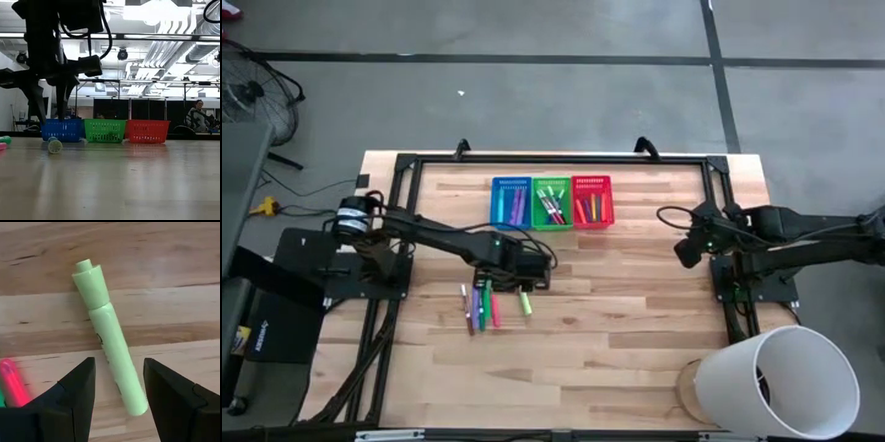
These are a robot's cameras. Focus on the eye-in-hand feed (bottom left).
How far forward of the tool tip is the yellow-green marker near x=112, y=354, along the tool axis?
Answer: 0.027 meters.
